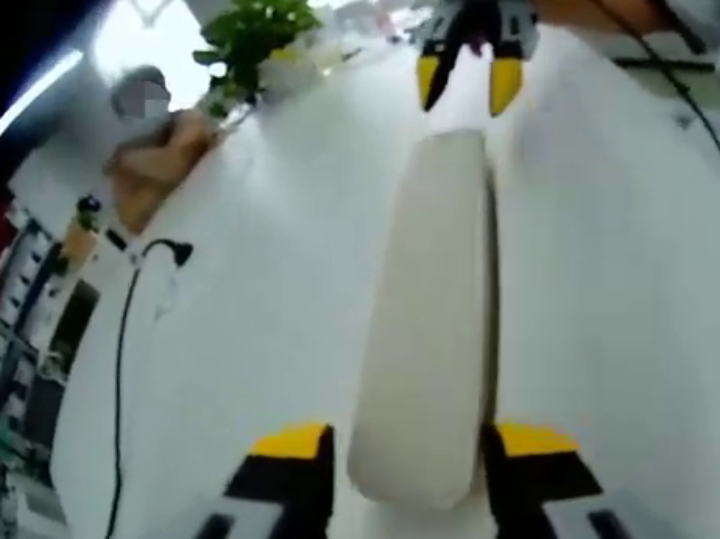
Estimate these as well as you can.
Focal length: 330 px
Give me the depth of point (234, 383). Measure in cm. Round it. 23 cm
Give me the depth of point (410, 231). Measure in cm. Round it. 19 cm
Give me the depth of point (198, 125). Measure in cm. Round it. 89 cm
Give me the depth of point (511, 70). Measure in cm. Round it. 18 cm
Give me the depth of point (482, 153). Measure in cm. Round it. 20 cm
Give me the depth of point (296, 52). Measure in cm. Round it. 71 cm
